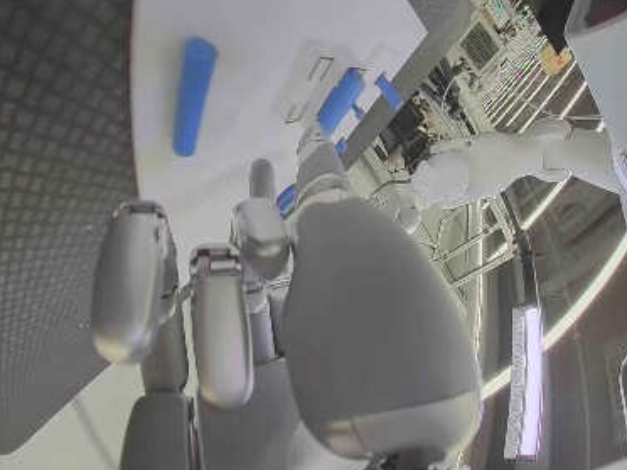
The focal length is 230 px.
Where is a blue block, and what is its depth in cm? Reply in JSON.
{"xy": [198, 54], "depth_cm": 7.0}
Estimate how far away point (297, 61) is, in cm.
13.8
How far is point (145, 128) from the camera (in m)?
0.089
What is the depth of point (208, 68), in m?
0.075
